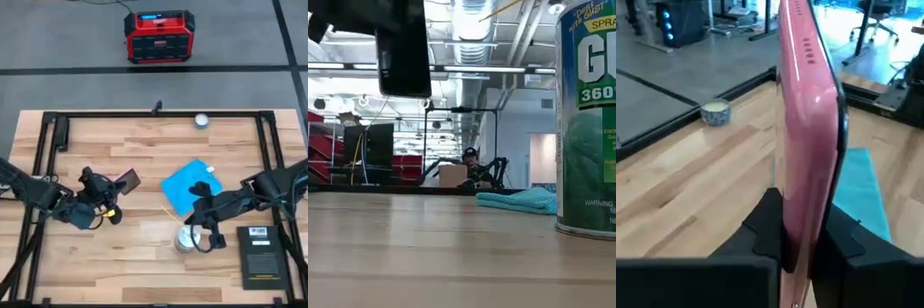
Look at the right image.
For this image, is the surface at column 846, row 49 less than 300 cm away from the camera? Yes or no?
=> no
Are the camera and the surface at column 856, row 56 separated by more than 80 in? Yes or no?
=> yes
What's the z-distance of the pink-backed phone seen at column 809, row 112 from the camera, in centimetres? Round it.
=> 6 cm
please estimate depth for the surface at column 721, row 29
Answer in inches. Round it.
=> 165 in
